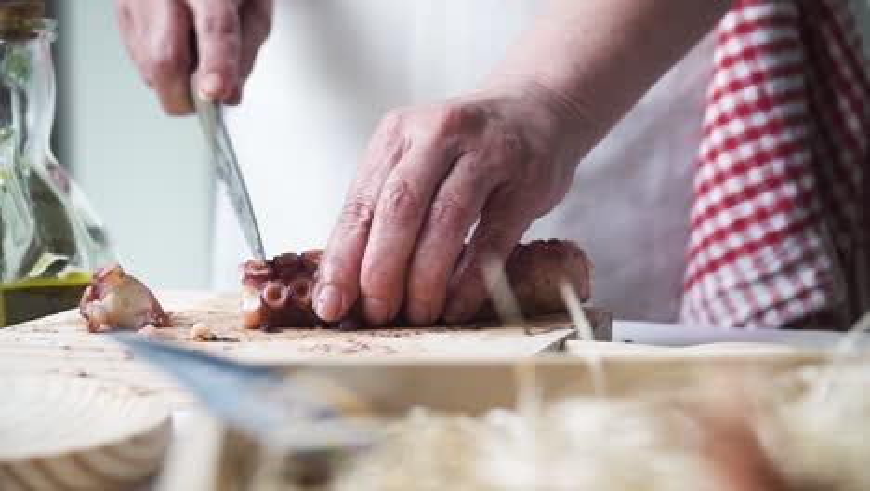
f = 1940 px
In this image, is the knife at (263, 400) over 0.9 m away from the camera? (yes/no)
no
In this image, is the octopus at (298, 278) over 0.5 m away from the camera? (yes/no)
yes
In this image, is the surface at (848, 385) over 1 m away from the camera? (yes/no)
no
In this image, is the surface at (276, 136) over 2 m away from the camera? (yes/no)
no
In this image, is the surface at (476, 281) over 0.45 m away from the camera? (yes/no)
yes
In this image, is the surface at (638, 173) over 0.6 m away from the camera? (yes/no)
yes
